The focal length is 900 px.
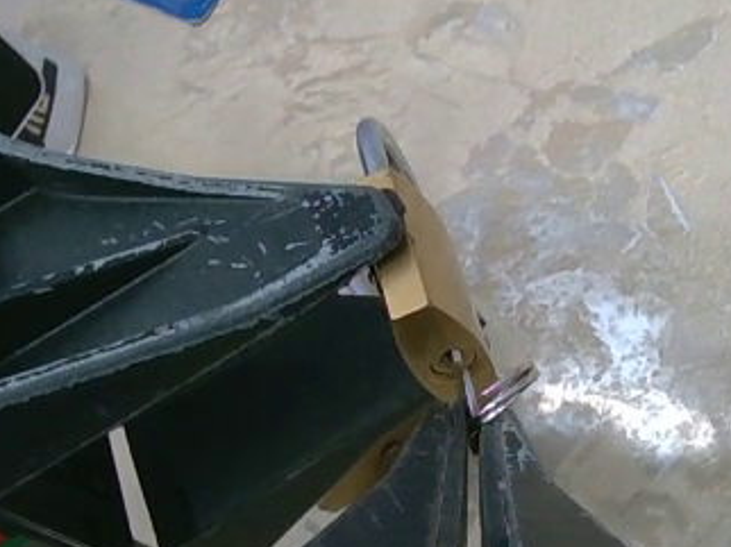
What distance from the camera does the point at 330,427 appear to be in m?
0.175

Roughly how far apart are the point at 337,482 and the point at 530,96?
6.46 inches

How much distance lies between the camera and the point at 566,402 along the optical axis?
0.247 metres

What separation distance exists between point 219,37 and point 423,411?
30.8cm

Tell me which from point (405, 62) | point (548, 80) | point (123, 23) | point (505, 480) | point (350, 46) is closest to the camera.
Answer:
point (505, 480)

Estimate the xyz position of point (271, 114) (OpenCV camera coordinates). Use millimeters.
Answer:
(-38, -66, 387)

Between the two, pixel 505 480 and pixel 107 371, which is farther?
pixel 107 371

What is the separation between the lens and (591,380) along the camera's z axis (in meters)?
0.244

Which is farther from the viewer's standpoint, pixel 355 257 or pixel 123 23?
pixel 123 23

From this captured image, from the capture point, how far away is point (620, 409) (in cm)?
23.5

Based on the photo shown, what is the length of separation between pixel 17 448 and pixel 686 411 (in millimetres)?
158

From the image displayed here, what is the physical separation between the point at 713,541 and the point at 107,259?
0.500ft

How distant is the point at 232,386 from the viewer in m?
0.189

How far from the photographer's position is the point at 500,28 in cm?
31.6

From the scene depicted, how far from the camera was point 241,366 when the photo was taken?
0.190m

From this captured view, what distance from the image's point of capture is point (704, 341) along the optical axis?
0.226m

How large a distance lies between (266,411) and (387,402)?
2.6cm

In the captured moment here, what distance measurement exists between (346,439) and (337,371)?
0.014 m

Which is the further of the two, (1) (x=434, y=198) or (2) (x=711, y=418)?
(1) (x=434, y=198)

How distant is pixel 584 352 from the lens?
249mm

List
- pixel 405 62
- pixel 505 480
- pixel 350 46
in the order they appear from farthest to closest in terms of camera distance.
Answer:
pixel 350 46
pixel 405 62
pixel 505 480

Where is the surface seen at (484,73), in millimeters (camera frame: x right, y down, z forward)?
(42, -70, 314)

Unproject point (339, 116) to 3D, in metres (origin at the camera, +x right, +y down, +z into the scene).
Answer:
(-0.009, -0.061, 0.358)
